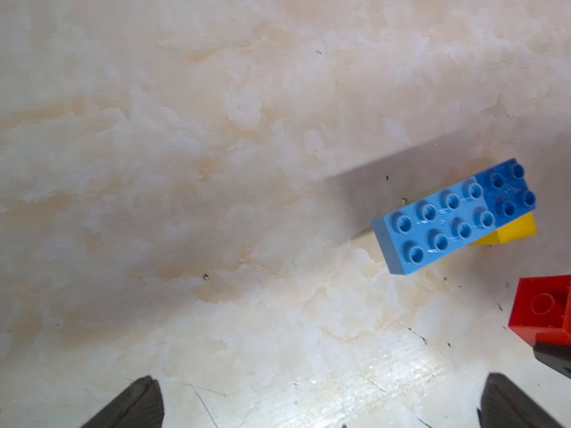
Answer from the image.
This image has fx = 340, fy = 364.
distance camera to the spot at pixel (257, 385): 21 centimeters
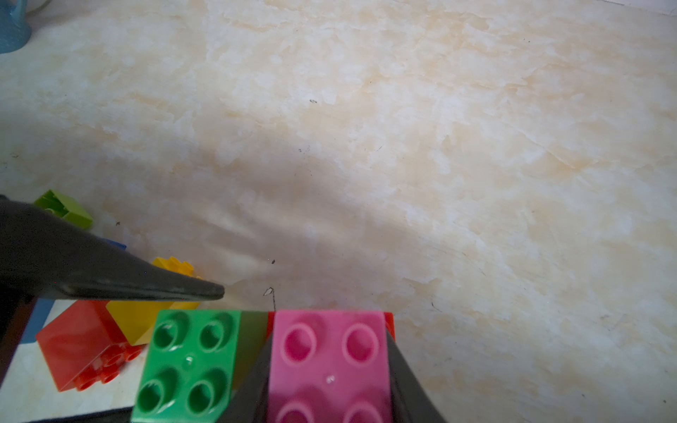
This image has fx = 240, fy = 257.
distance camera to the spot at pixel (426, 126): 24 centimeters
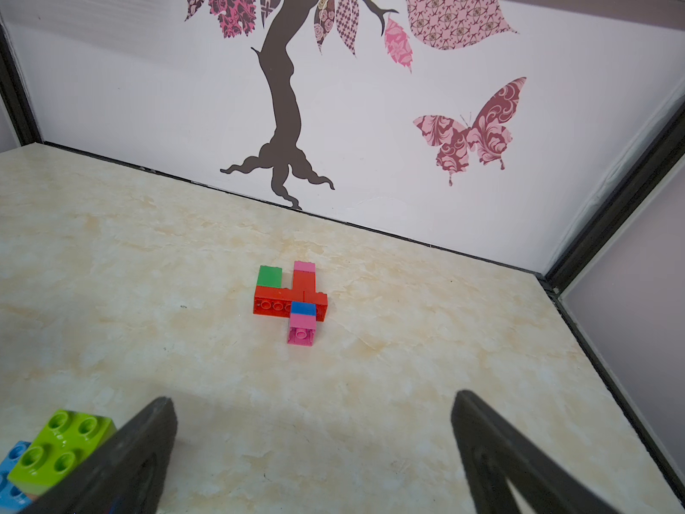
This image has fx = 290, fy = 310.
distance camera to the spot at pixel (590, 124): 52 centimeters
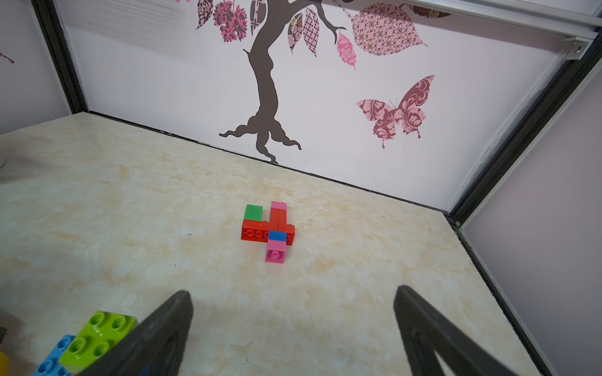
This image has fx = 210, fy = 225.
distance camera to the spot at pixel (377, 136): 58 centimeters
